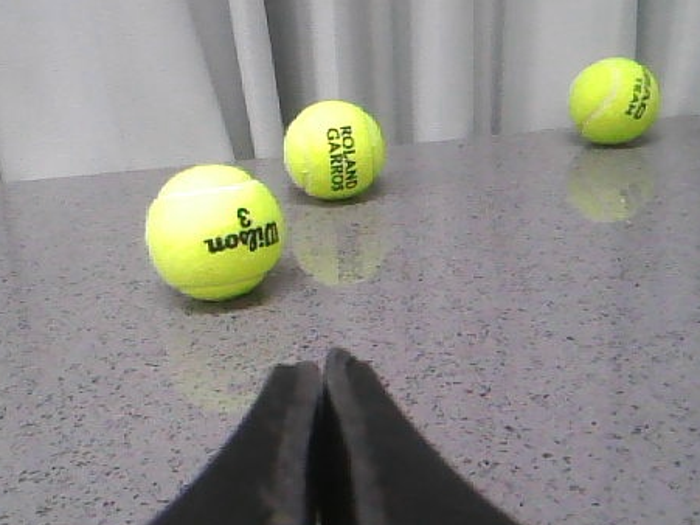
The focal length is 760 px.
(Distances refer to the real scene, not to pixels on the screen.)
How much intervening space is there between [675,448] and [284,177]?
0.38 metres

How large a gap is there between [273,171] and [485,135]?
0.19 m

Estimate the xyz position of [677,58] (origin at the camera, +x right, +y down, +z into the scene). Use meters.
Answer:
(0.279, -0.175, 0.661)

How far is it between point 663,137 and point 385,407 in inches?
22.63

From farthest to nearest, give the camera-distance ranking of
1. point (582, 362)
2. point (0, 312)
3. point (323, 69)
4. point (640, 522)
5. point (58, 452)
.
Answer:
point (323, 69)
point (0, 312)
point (582, 362)
point (58, 452)
point (640, 522)

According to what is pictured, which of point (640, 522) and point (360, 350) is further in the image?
point (360, 350)

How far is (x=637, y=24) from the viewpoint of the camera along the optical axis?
0.66 meters

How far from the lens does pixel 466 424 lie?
27.5 centimetres

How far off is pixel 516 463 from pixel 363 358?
0.288 feet

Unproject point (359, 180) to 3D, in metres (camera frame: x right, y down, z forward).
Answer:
(0.006, -0.055, 0.507)

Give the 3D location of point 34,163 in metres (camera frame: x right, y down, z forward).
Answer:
(-0.267, -0.083, 0.635)

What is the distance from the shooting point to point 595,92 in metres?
0.57

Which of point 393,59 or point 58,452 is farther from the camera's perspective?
point 393,59

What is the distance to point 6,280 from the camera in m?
0.43

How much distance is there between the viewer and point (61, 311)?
0.39 meters

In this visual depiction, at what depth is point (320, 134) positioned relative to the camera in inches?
19.36

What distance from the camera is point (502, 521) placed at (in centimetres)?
7.5

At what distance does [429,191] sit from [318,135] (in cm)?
8.9

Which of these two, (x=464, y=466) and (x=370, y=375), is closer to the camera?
(x=370, y=375)

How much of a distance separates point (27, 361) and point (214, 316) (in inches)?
3.42

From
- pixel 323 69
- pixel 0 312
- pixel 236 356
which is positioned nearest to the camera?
pixel 236 356

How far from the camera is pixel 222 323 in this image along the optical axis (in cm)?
36.1

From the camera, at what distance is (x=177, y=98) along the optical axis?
625 millimetres
